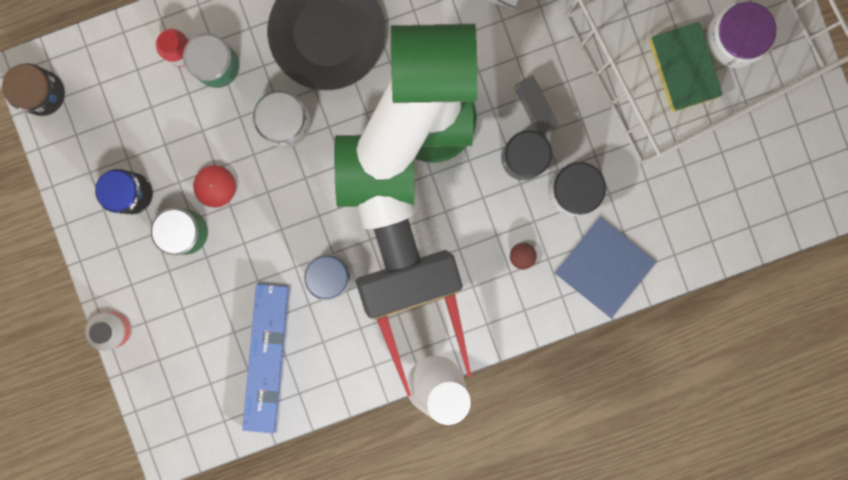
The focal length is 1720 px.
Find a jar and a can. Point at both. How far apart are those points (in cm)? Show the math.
Jar: at (123, 192), depth: about 235.2 cm
Can: at (577, 189), depth: about 238.2 cm
Difference across the image: about 62.5 cm
Depth difference = 238.2 - 235.2 = 3.0 cm
Straight-line distance = sqrt(difference across the image^2 + depth difference^2) = sqrt(62.5^2 + 3.0^2) = 62.6 cm
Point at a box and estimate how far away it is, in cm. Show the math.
Pixel: (265, 358)
Edge pixels: (258, 431), (272, 285)
Span in pixels = sqrt((272 - 258)^2 + (431 - 285)^2) = 147 px
True span: about 20.9 cm
Depth = focal length * true span / span in pixels = 1720 * 20.9 / 147 = 244.5 cm
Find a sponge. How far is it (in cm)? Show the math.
Pixel: (685, 67)
Edge pixels: (673, 30), (697, 104)
Span in pixels = sqrt((697 - 673)^2 + (104 - 30)^2) = 78 px
True span: about 11.2 cm
Depth = focal length * true span / span in pixels = 1720 * 11.2 / 78 = 247.0 cm
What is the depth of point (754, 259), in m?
2.492
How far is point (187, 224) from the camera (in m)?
2.370
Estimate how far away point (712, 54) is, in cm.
247.9
